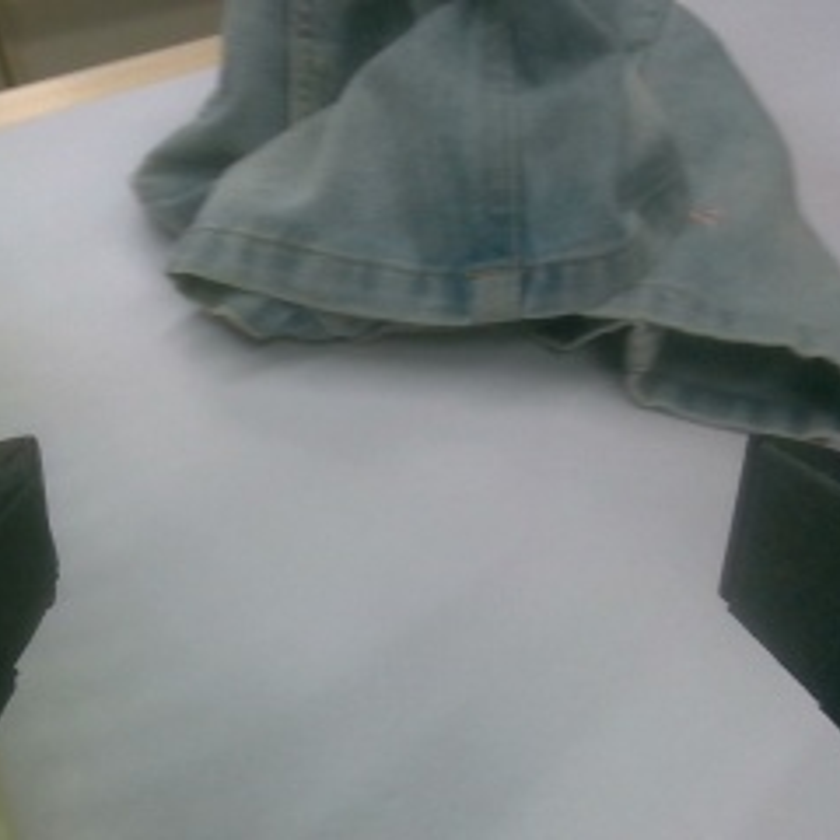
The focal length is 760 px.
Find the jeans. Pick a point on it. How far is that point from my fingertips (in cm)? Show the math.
Where the fingertips would meet: pixel (376, 470), depth ≈ 11.4 cm
Jeans: pixel (516, 194), depth ≈ 23.1 cm
Ahead = object depth - fingertip depth = 23.1 - 11.4 = 11.7 cm
Right of the fingertips ≈ 5.3 cm
Down from the fingertips ≈ -7.6 cm
Total distance = √(ahead² + right² + down²) = √(11.7² + 5.3² + (-7.6)²) = 14.9 cm
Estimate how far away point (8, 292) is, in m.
0.294
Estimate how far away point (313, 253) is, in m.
0.242
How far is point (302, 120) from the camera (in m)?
0.282
